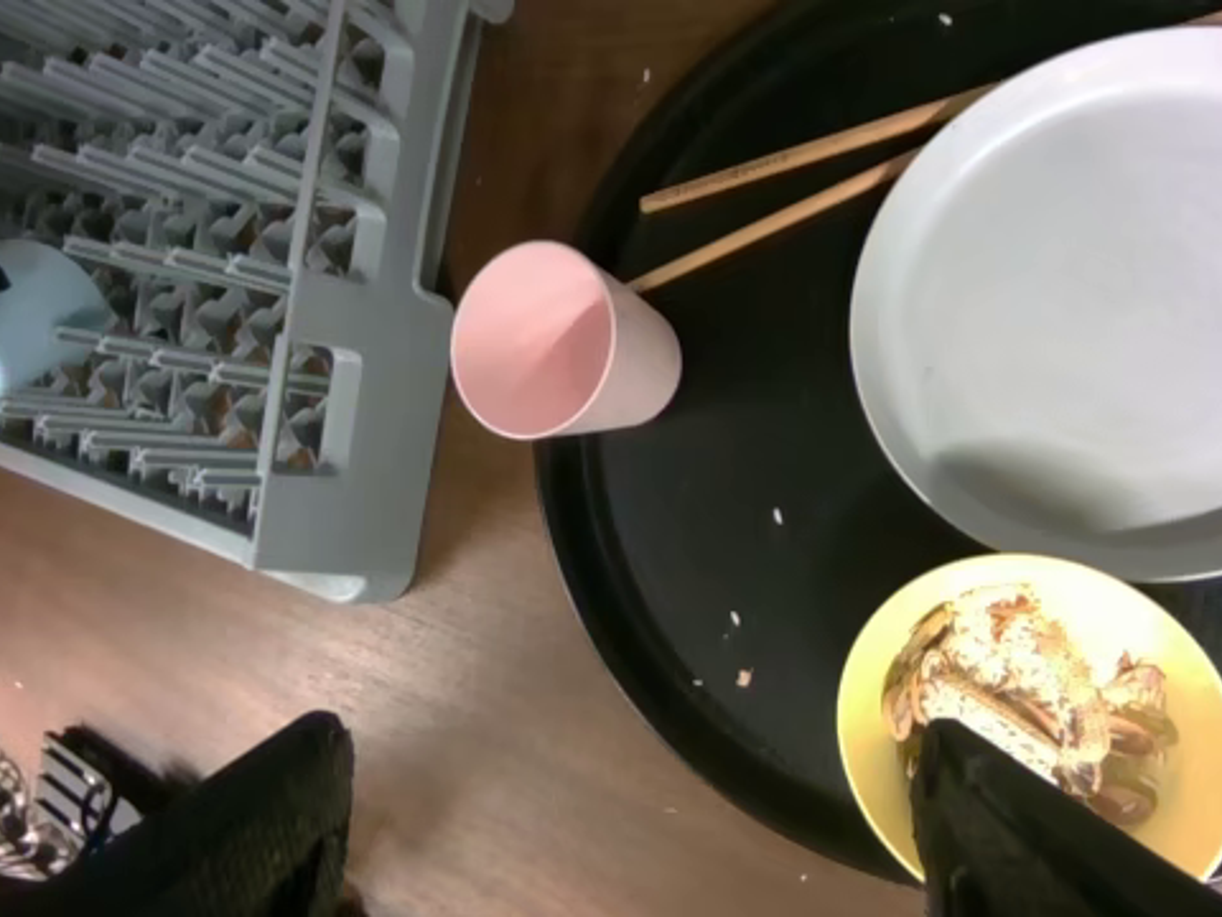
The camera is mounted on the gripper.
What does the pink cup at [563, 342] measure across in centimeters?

I'd put it at 9.0 centimetres.

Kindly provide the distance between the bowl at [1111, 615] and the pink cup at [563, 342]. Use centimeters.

Estimated: 23.3 centimetres.

